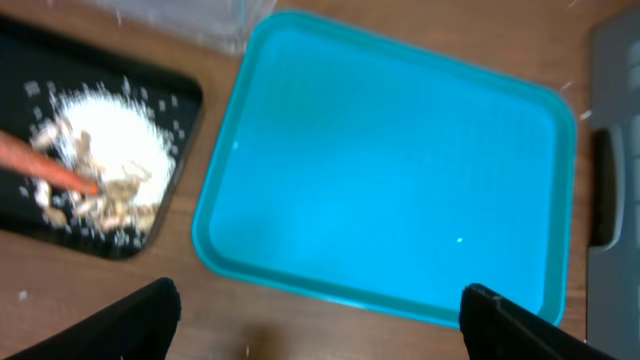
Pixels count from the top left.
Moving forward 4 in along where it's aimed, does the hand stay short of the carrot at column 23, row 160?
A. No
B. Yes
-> B.
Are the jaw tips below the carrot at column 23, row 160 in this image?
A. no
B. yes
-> B.
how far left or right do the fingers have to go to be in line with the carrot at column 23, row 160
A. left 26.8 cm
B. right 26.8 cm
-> A.
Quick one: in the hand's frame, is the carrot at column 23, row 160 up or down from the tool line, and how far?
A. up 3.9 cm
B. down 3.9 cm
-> B.
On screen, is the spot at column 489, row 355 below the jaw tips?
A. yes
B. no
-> A.
